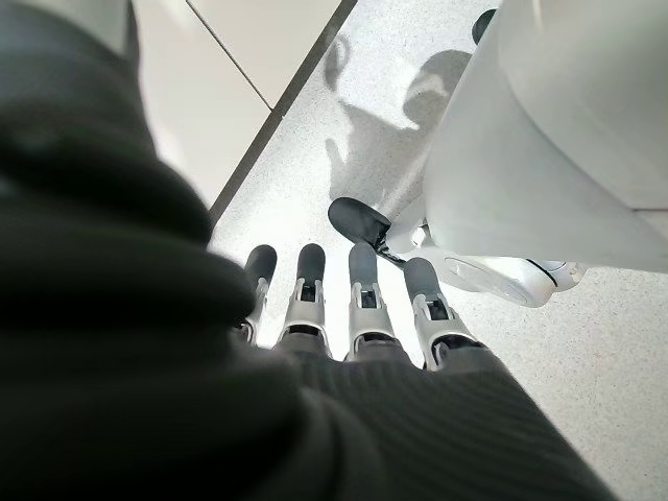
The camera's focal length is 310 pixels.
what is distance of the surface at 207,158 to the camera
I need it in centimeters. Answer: 40
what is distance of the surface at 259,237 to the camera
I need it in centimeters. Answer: 56
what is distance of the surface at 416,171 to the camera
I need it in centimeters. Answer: 51
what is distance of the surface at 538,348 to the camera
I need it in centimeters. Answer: 48
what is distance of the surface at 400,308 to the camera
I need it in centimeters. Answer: 52
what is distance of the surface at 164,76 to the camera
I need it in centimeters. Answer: 28
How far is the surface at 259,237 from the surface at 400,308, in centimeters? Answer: 27
